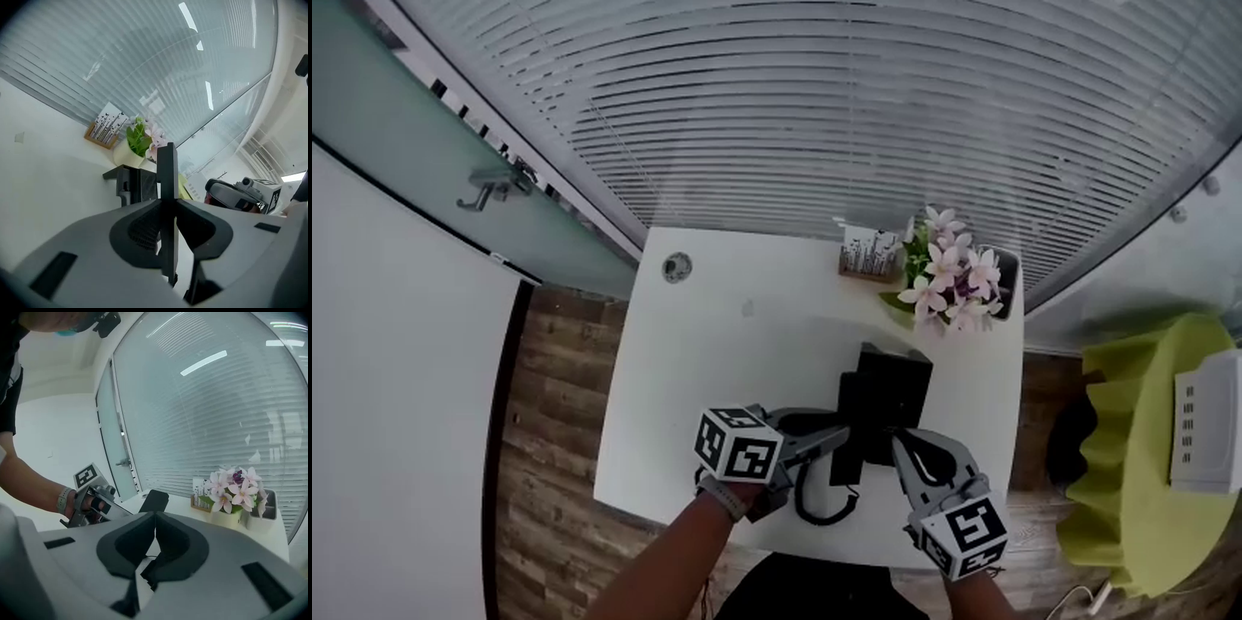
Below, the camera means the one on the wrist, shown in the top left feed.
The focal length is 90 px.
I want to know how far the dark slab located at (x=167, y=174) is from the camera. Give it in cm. 10.1 cm
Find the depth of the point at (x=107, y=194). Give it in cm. 21.2 cm
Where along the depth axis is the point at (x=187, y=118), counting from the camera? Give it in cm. 47.5 cm
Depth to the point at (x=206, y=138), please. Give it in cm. 72.3 cm
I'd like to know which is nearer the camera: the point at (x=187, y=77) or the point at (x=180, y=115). the point at (x=187, y=77)
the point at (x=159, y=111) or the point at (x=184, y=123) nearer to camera the point at (x=159, y=111)
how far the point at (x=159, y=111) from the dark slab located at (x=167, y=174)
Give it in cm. 36.3 cm
